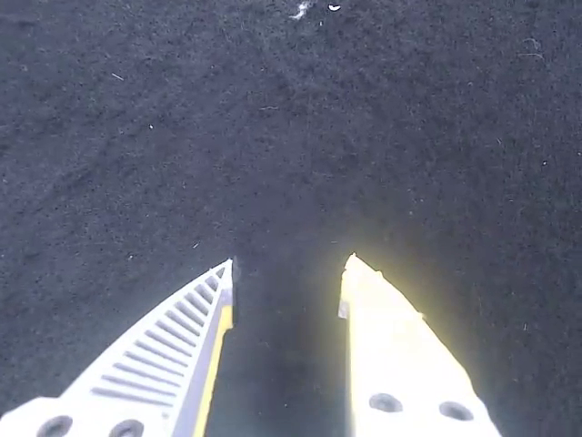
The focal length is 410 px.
camera to the surface at (429, 127) distance pls
Round it. Tell me briefly.
Answer: Roughly 20 cm.
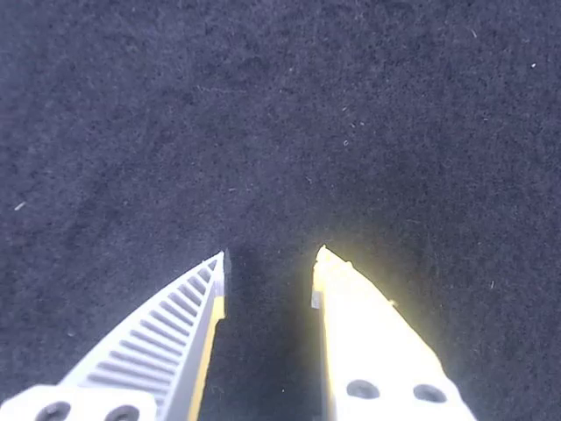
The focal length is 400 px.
camera to the surface at (212, 289) distance pls
Round it. Tell me briefly.
Answer: Roughly 10 cm.
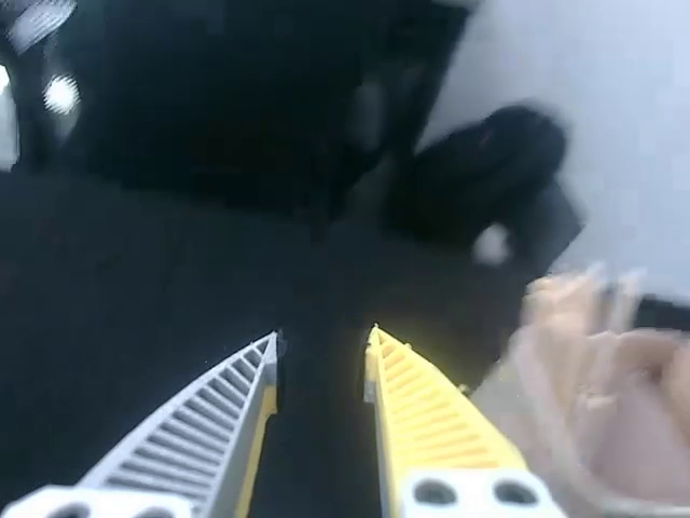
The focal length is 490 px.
camera to the surface at (39, 321) distance pls
Round it. Tell me briefly.
Answer: Roughly 33 cm.
